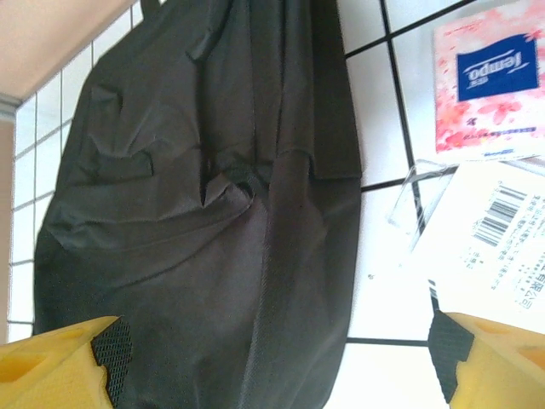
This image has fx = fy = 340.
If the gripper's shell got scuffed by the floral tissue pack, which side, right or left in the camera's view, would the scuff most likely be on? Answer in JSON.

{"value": "right"}

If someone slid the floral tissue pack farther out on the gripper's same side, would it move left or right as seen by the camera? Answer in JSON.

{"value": "right"}

